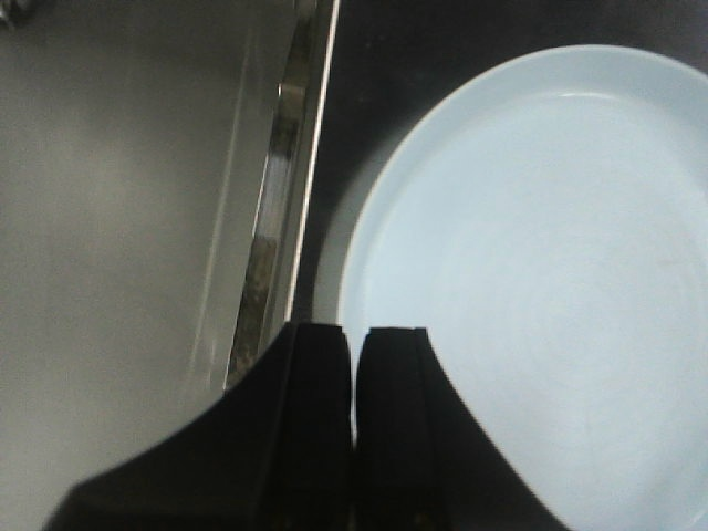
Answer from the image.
Depth to pixel (35, 146), please. Report lengths in millimeters. Digits only.

883

Depth to pixel (144, 235), please. Report lengths in millimeters. Digits only.

901

Depth to pixel (522, 175), please. Report lengths in millimeters. Digits only.

190

